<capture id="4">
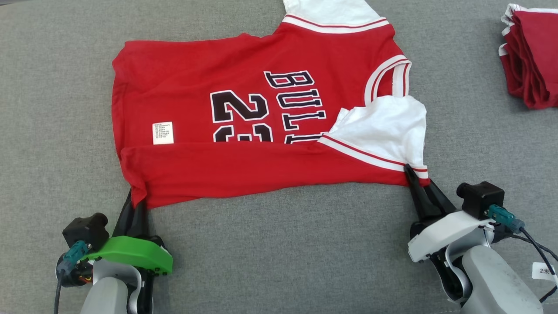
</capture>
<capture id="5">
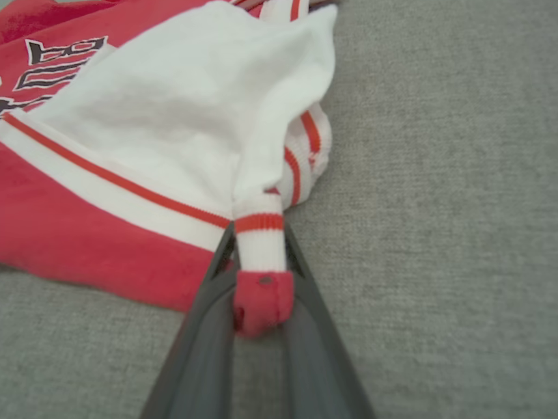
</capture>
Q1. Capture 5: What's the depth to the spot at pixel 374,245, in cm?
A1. Measured from the camera, the spot at pixel 374,245 is 9.9 cm away.

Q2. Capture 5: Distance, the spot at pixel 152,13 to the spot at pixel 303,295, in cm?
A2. A straight line from the spot at pixel 152,13 to the spot at pixel 303,295 would be 22.8 cm long.

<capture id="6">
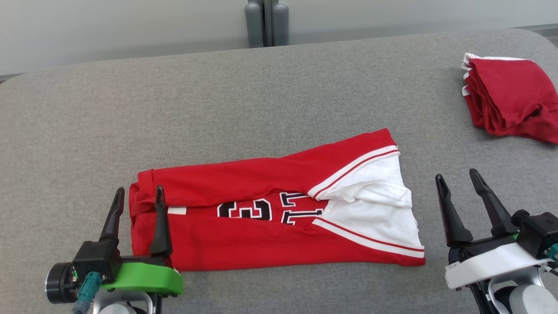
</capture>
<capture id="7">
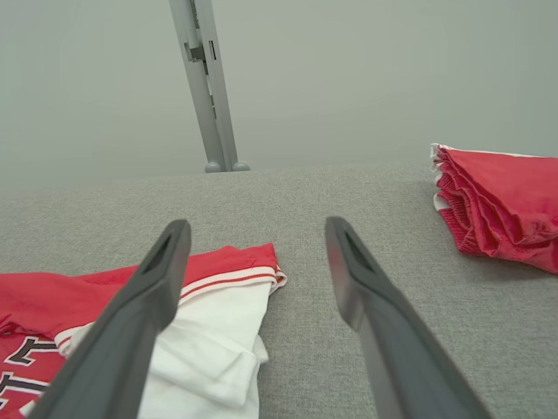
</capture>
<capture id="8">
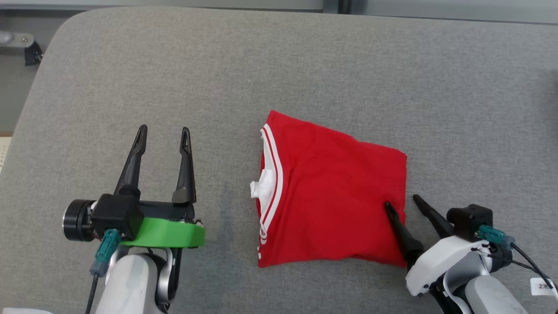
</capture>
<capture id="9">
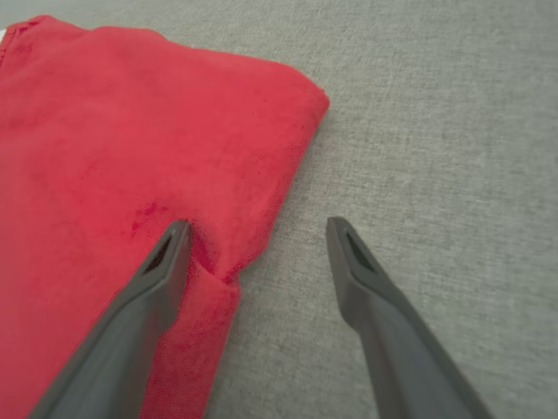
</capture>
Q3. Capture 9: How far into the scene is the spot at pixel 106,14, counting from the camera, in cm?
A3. The camera depth at the spot at pixel 106,14 is 26.7 cm.

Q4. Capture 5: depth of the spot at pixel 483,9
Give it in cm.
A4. The camera sees the spot at pixel 483,9 at a depth of 15.9 cm.

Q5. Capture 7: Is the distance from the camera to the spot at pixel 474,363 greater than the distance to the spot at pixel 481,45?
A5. No

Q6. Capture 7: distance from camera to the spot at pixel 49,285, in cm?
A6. The spot at pixel 49,285 lies at roughly 26.8 cm from the camera.

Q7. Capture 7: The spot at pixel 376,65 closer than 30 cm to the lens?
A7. No

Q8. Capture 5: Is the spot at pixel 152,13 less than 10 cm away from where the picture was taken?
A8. No

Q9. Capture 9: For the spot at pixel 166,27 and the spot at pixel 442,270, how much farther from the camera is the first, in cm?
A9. Behind the spot at pixel 442,270, at a greater camera distance, sits the spot at pixel 166,27, by 11.7 cm.

